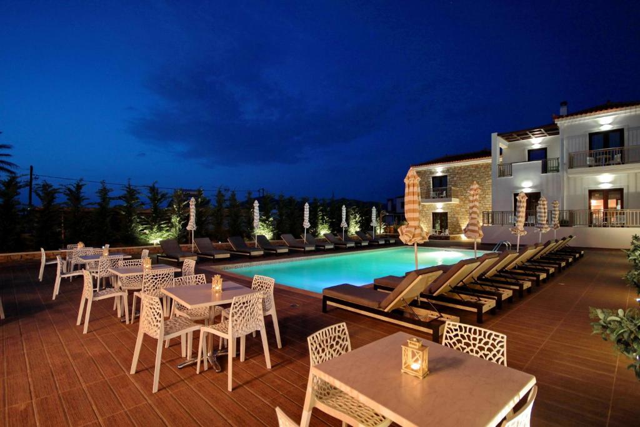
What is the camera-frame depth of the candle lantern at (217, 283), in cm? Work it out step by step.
Opposite edges: (217, 274), (216, 292)
Physical size across the line of sight ≈ 21.5 cm
Size in the image = √((217 − 216)² + (292 − 274)²) = 18 px
Focal length ≈ 310 px
Depth = focal length × physical size / size in the image = 310 × 21.5 / 18 = 370.3 cm
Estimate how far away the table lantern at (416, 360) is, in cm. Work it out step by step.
Opposite edges: (415, 337), (415, 376)
Physical size across the line of sight ≈ 22.2 cm
Size in the image = 376 − 337 = 39 px
Depth = focal length × physical size / size in the image = 310 × 22.2 / 39 = 176.5 cm
